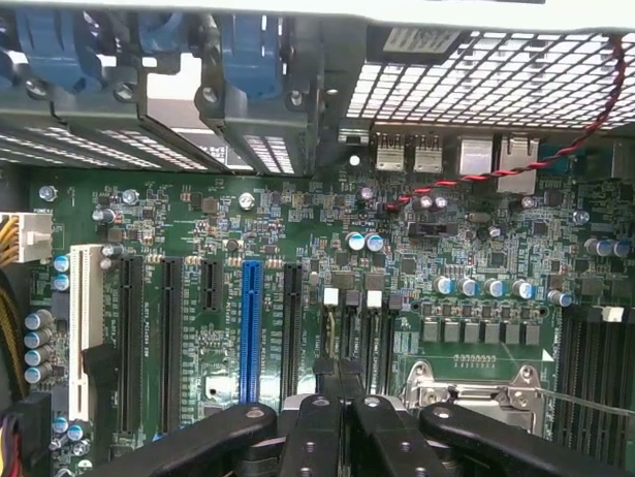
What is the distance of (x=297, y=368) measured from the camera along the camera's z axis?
0.208m

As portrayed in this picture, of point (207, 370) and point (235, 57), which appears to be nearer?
point (235, 57)

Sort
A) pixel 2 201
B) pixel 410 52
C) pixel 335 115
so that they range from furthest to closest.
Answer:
pixel 2 201 > pixel 335 115 > pixel 410 52

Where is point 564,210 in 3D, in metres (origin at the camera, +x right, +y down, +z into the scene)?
(0.128, -0.015, 0.210)

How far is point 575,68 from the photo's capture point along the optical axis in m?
0.108

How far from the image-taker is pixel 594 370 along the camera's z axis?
210mm

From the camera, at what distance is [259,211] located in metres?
0.207

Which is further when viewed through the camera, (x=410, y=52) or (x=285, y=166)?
(x=285, y=166)

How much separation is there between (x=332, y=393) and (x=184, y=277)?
0.387 ft

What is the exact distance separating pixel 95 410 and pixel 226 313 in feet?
0.257

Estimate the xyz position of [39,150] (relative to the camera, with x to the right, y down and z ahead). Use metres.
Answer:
(-0.105, -0.033, 0.152)

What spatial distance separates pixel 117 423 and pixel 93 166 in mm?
129

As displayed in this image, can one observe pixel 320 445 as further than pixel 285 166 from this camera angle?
No

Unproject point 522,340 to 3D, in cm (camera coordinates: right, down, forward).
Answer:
(10.5, 5.2, 20.7)

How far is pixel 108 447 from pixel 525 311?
0.229m

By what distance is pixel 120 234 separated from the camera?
0.668ft

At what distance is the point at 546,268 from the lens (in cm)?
21.0

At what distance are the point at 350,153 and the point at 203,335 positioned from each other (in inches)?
4.68

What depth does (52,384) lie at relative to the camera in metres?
0.208

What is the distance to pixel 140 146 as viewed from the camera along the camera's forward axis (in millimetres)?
137

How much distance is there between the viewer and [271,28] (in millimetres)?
83

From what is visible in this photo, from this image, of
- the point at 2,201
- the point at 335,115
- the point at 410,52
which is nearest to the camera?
the point at 410,52

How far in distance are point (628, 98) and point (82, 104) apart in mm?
160
